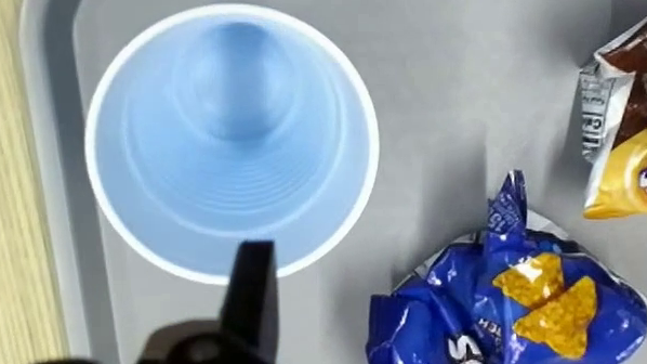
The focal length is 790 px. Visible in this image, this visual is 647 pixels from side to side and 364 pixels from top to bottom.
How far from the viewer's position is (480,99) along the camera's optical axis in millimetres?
379

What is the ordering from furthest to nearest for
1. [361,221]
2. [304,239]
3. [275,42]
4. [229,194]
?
[361,221], [275,42], [229,194], [304,239]

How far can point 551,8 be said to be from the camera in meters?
0.371

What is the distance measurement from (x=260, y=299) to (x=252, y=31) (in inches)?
9.55

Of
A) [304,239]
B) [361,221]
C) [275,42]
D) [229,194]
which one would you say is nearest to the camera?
[304,239]

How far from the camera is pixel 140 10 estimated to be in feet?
1.158

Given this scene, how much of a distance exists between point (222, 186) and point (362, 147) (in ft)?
0.291

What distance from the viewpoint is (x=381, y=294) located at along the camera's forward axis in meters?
0.402

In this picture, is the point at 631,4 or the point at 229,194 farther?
the point at 631,4

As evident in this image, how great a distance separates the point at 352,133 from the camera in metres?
0.277

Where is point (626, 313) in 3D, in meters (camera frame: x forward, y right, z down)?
(0.373, 0.145, 0.063)

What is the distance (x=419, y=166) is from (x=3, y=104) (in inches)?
7.68

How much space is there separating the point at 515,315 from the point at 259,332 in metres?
0.237

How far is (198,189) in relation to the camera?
0.323 m

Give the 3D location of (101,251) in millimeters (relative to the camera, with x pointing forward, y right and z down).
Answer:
(379, -106, 33)

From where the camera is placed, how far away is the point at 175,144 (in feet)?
1.122

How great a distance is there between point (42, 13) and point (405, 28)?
0.159 m

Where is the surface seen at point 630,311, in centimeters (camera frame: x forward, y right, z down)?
(37.4, 14.7, 6.2)

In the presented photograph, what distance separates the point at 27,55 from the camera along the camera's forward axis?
0.338 meters

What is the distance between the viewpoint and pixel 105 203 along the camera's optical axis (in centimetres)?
25.2

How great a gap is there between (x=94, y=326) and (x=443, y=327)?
0.166 metres

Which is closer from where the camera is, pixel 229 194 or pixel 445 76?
pixel 229 194

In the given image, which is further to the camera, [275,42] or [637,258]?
[637,258]
